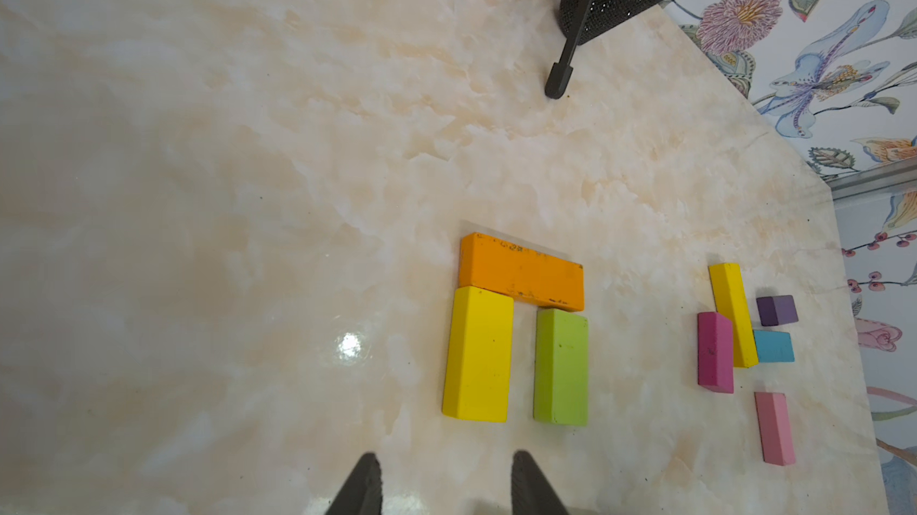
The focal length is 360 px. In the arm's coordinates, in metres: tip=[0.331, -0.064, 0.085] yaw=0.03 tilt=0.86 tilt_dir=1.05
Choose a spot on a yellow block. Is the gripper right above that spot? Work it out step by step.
Yellow block: at (478, 353)
Going straight down, the gripper lands at: (358, 430)
Error right in the image ≈ 0.054 m
Error up in the image ≈ 0.031 m
Image right, in the arm's axes = (cos(yaw), sin(yaw)) = (cos(0.03), sin(0.03)) = (1.000, 0.030)
Image up, in the arm's axes = (-sin(yaw), cos(yaw)) = (-0.030, 1.000)
Move = error right · image right + error up · image up = 0.054 · (1.000, 0.030) + 0.031 · (-0.030, 1.000) = (0.053, 0.033) m
Target = tip + move = (0.331, -0.064) + (0.053, 0.033) = (0.384, -0.031) m
Length of the move = √(0.053² + 0.033²) = 0.062 m
Lined up (within 0.02 m)? 0.062 ≥ 0.02, so no
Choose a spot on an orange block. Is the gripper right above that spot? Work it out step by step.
Orange block: at (522, 270)
Going straight down, the gripper lands at: (358, 430)
Error right in the image ≈ 0.085 m
Error up in the image ≈ 0.074 m
Image right, in the arm's axes = (cos(yaw), sin(yaw)) = (cos(0.03), sin(0.03)) = (1.000, 0.030)
Image up, in the arm's axes = (-sin(yaw), cos(yaw)) = (-0.030, 1.000)
Move = error right · image right + error up · image up = 0.085 · (1.000, 0.030) + 0.074 · (-0.030, 1.000) = (0.083, 0.077) m
Target = tip + move = (0.331, -0.064) + (0.083, 0.077) = (0.414, 0.013) m
Length of the move = √(0.083² + 0.077²) = 0.113 m
Lined up (within 0.02 m)? 0.113 ≥ 0.02, so no
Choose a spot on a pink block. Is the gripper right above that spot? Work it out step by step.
Pink block: at (773, 428)
Going straight down, the gripper lands at: (358, 430)
Error right in the image ≈ 0.395 m
Error up in the image ≈ -0.031 m
Image right, in the arm's axes = (cos(yaw), sin(yaw)) = (cos(0.03), sin(0.03)) = (1.000, 0.030)
Image up, in the arm's axes = (-sin(yaw), cos(yaw)) = (-0.030, 1.000)
Move = error right · image right + error up · image up = 0.395 · (1.000, 0.030) + (-0.031) · (-0.030, 1.000) = (0.396, -0.019) m
Target = tip + move = (0.331, -0.064) + (0.396, -0.019) = (0.727, -0.083) m
Length of the move = √(0.396² + (-0.019)²) = 0.396 m
Lined up (within 0.02 m)? 0.396 ≥ 0.02, so no
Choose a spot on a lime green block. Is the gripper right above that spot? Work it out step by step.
Lime green block: at (561, 368)
Going straight down, the gripper lands at: (358, 430)
Error right in the image ≈ 0.112 m
Error up in the image ≈ 0.024 m
Image right, in the arm's axes = (cos(yaw), sin(yaw)) = (cos(0.03), sin(0.03)) = (1.000, 0.030)
Image up, in the arm's axes = (-sin(yaw), cos(yaw)) = (-0.030, 1.000)
Move = error right · image right + error up · image up = 0.112 · (1.000, 0.030) + 0.024 · (-0.030, 1.000) = (0.111, 0.027) m
Target = tip + move = (0.331, -0.064) + (0.111, 0.027) = (0.442, -0.037) m
Length of the move = √(0.111² + 0.027²) = 0.114 m
Lined up (within 0.02 m)? 0.114 ≥ 0.02, so no
